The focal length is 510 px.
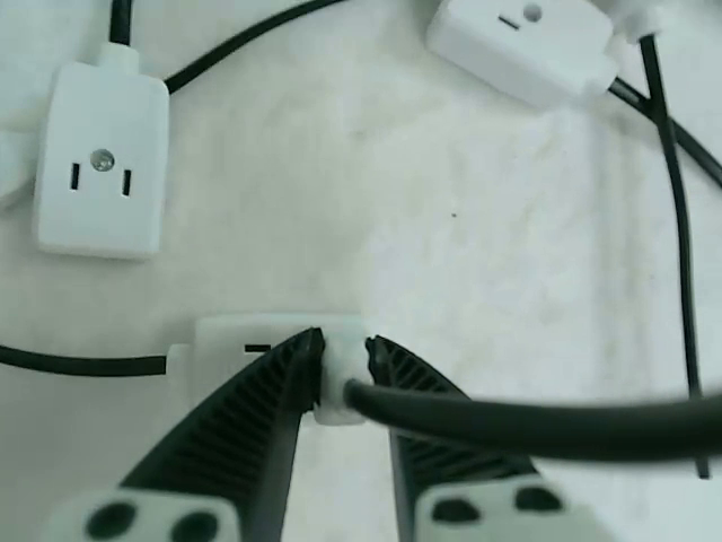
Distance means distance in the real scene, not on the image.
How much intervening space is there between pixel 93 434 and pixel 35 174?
0.247 feet

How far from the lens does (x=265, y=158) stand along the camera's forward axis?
155 millimetres

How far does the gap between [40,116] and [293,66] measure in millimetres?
76

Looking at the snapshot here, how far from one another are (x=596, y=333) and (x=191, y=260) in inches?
5.02

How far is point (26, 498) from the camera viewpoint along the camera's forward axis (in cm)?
14.5

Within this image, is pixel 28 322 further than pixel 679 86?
No

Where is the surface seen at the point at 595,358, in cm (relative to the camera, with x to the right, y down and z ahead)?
(7.1, 2.8, 16.2)

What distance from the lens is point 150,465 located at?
8.2 cm

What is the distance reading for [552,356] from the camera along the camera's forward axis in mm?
161

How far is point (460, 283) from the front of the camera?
15.9cm

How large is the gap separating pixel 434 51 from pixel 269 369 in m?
0.112

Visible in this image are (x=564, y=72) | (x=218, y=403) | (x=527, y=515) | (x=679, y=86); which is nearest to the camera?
(x=527, y=515)

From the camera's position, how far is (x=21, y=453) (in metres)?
0.145

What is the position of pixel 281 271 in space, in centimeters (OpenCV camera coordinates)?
(-2.7, 0.0, 15.4)

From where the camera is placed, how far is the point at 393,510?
6.08 inches

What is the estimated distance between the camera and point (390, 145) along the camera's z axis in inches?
6.26

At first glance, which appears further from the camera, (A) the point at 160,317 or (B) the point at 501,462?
(A) the point at 160,317

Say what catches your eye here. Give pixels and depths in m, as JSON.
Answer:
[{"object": "free socket", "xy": [103, 158], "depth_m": 0.131}, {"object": "white socket block", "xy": [239, 344], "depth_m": 0.143}]
